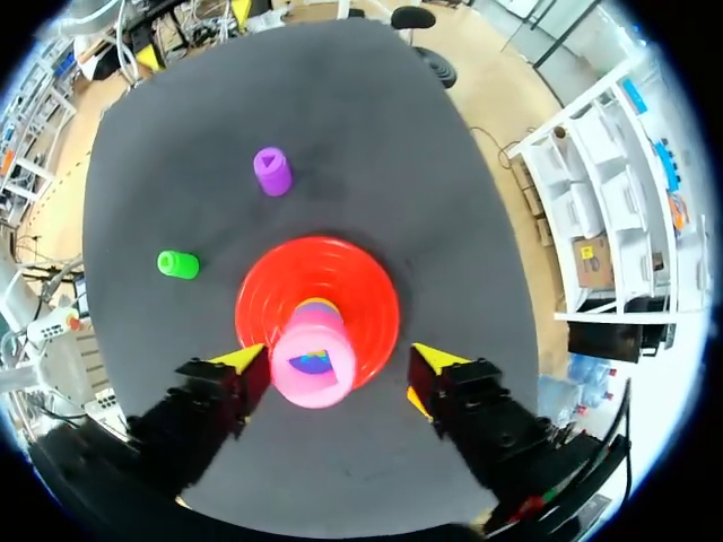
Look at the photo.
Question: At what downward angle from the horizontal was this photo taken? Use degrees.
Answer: 81

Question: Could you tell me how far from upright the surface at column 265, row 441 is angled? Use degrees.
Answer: 90

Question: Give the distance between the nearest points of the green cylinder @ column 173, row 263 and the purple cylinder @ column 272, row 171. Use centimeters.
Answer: 10.7

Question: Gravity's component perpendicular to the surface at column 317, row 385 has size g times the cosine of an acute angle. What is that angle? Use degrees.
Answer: 7

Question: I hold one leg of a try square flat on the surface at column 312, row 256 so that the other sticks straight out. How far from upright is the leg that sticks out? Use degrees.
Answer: 2

